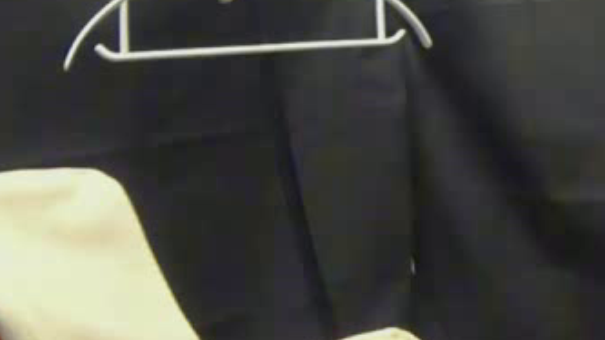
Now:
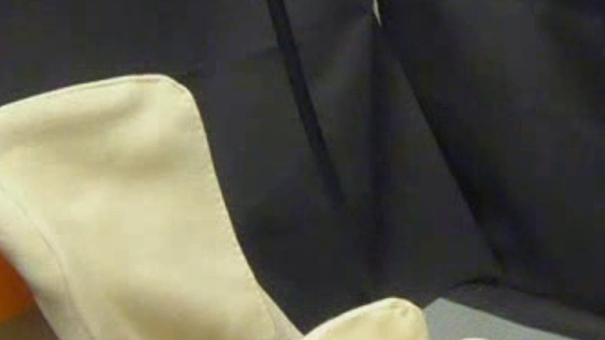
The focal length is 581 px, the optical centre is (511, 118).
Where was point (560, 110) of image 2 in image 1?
out of view
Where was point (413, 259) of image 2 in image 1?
out of view
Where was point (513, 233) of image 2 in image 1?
out of view
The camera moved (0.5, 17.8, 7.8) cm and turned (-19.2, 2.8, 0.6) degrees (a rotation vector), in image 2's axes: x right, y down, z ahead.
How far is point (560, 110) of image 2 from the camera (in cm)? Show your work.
Same point in image 1: out of view, so can't triangulate
Estimated depth ≈ 93.7 cm
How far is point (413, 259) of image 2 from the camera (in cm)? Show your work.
Same point in image 1: out of view, so can't triangulate
Estimated depth ≈ 111.7 cm
